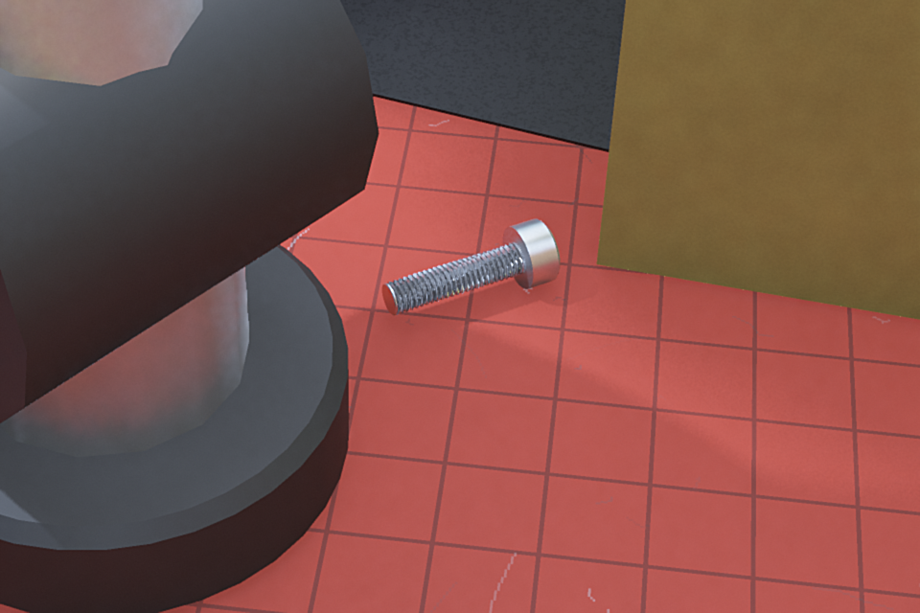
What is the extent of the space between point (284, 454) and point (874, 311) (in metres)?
0.19

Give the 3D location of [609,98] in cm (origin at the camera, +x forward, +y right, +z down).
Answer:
(63.6, 4.9, -6.8)

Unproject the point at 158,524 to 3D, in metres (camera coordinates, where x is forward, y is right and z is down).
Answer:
(0.462, -0.071, 0.052)

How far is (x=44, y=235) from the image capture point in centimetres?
39.5

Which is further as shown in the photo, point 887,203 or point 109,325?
point 887,203

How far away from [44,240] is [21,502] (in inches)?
3.68

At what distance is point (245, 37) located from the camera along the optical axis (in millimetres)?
425

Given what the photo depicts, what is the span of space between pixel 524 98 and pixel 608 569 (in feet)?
0.63

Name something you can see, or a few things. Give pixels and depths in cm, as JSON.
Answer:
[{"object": "bolt", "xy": [515, 260], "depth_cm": 56.3}]

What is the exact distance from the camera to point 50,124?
397 millimetres

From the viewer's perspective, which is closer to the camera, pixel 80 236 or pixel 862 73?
pixel 80 236

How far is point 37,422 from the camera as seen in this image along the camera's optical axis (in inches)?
18.49

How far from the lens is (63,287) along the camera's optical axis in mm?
402

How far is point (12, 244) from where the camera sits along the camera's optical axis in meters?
0.39

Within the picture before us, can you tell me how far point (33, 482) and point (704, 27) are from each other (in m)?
0.21

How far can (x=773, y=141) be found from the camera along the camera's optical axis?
0.53 m

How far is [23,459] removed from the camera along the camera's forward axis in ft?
1.55

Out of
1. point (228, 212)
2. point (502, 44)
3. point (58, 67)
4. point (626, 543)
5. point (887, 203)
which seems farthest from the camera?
point (502, 44)
